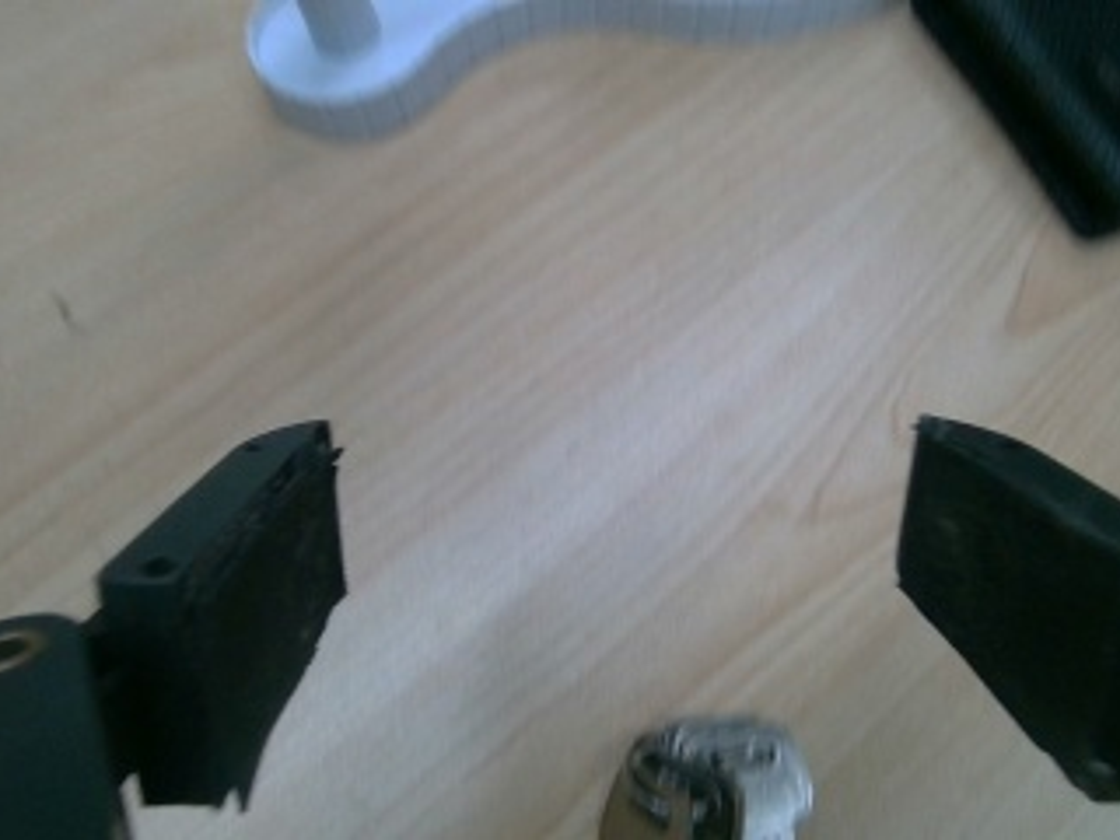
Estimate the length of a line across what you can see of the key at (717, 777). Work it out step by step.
True span: about 3.8 cm
Edges: (617, 777), (810, 777)
Span in pixels = 810 - 617 = 193 px
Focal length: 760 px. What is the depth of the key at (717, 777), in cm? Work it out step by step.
Distance from the camera = focal length * true span / span in pixels = 760 * 3.8 / 193 = 15.0 cm
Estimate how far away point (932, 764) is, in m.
0.154
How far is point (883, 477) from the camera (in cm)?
17.6
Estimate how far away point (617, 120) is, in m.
0.218
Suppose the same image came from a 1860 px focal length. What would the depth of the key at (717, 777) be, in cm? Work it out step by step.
Distance from the camera = focal length * true span / span in pixels = 1860 * 3.8 / 193 = 36.6 cm
